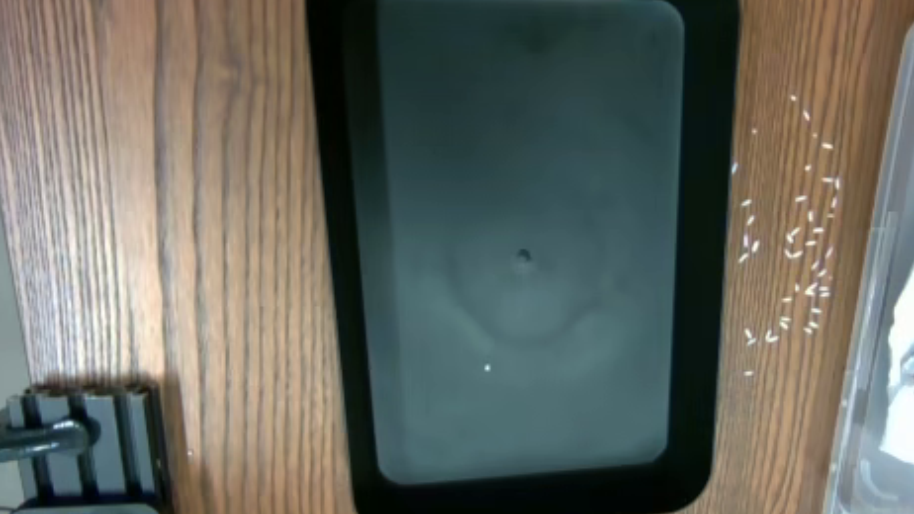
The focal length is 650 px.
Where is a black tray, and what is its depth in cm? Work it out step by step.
Position in the image: (523, 109)
Endpoints: (331, 263), (723, 263)
Apparent span = 723 − 331 = 392 px
Physical span ≈ 20.7 cm
Depth = focal length × physical span ÷ apparent span = 650 × 20.7 ÷ 392 = 34.3 cm
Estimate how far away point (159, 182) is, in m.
0.30
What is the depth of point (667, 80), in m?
0.33
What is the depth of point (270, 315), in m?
0.32
